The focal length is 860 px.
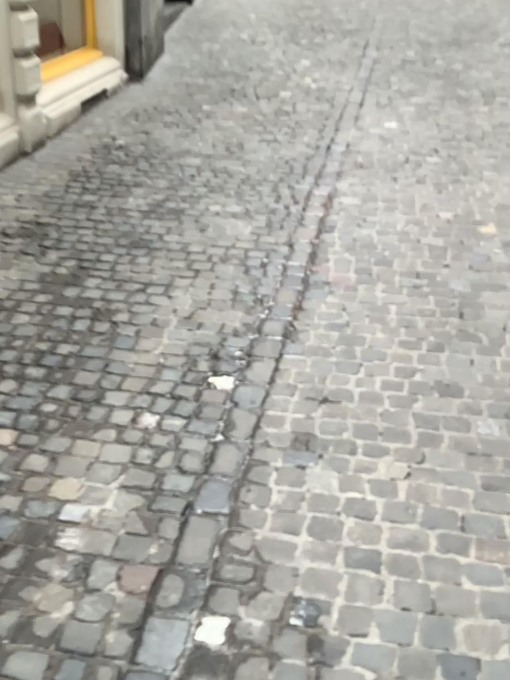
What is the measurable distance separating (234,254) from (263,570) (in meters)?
2.12

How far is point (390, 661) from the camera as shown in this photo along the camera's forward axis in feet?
6.66

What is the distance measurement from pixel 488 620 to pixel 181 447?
106 centimetres

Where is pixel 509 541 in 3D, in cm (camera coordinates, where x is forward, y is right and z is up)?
(240, 68, -54)

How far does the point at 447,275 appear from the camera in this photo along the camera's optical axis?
3947 millimetres

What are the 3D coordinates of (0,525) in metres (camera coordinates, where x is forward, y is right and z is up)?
(2.40, -0.71, -0.52)

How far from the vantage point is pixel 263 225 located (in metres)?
4.41

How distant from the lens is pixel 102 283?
3.81 m

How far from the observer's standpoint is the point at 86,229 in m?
4.36

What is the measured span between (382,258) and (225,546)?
209cm

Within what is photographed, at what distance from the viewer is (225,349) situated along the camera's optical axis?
3347 mm

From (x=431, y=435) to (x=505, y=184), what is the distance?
8.32ft

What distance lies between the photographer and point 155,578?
225 cm

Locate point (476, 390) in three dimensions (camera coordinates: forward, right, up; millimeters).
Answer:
(3092, 775, -173)

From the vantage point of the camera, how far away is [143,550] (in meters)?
2.34

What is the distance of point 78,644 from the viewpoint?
2047mm
